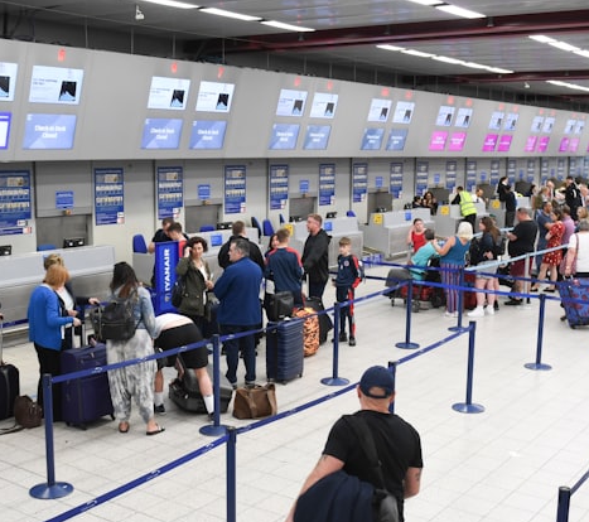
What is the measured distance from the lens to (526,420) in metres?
7.35

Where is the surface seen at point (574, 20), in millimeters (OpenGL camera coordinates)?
(3743, 3210, -10860)

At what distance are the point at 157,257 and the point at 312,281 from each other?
85.1 inches

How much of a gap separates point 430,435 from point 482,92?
820 inches

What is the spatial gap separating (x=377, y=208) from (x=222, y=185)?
20.7ft

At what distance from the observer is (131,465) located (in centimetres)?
618

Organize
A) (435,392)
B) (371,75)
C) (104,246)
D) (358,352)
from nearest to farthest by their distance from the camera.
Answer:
(435,392), (358,352), (104,246), (371,75)

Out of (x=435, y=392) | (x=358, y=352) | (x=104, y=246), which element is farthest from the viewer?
(x=104, y=246)

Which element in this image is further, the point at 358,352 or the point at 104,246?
the point at 104,246

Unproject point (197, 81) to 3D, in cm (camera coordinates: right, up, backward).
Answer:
(-154, 285, -1271)

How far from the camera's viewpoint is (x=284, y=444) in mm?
6686

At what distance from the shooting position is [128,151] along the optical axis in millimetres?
12128

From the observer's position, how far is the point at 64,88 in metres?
10.7

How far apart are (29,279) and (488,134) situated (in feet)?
53.1

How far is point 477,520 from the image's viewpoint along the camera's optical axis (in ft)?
17.3

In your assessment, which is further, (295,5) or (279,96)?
(279,96)

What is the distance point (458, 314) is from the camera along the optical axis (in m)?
11.2

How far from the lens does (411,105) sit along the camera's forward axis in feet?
61.1

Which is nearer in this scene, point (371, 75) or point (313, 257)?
point (313, 257)

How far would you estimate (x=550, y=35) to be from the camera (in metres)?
12.9

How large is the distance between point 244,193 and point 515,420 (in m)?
9.34

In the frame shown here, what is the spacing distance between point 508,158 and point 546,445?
22.6 m

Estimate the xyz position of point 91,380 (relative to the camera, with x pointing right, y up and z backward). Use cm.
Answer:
(-180, -106, -700)
